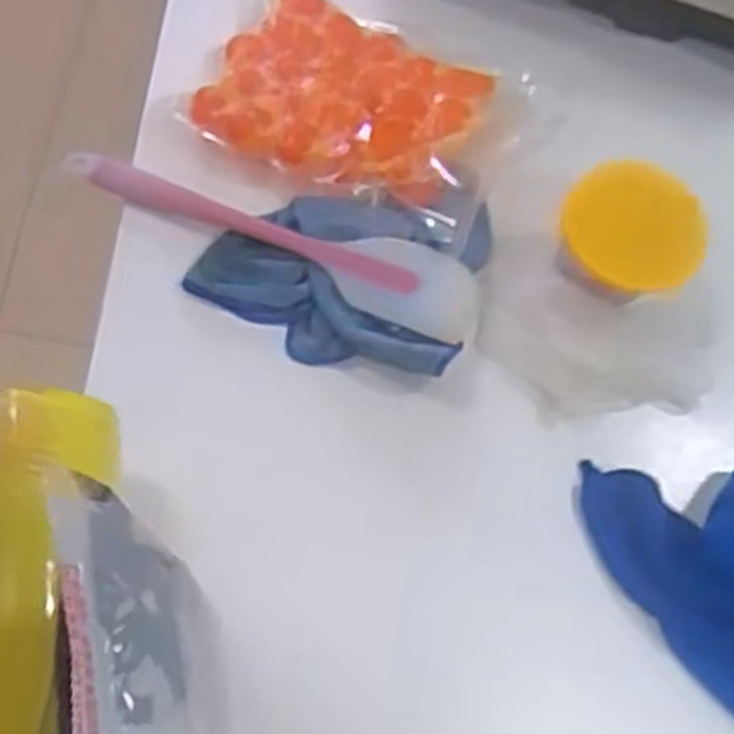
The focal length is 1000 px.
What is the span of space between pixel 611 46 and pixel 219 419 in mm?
377

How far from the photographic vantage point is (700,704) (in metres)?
0.555

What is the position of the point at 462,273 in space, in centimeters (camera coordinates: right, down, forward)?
(5.3, -5.4, 58.5)

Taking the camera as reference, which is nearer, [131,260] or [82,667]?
[82,667]

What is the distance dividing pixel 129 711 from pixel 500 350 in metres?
0.382

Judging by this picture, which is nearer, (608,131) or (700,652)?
(700,652)

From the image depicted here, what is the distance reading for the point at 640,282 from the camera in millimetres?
569

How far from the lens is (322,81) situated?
639 millimetres

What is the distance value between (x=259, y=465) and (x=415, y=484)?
0.308 feet

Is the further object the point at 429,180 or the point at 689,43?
the point at 689,43

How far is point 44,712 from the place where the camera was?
15.89 inches

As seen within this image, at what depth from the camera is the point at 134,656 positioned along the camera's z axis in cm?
28.4

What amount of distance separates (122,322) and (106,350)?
0.021 m

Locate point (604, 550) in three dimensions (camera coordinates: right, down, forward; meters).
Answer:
(0.130, 0.103, 0.578)

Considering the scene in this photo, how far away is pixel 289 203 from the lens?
61.9cm

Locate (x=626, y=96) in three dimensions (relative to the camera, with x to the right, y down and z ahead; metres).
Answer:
(0.173, -0.184, 0.698)

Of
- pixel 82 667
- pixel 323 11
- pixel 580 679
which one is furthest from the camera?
pixel 323 11

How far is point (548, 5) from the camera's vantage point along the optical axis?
711 mm

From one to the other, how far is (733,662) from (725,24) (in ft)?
1.299

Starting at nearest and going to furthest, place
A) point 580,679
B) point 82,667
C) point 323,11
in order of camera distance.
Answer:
point 82,667, point 580,679, point 323,11

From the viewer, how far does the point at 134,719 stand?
0.278 meters

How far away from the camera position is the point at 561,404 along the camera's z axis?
23.52 inches

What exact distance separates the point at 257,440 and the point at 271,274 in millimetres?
100
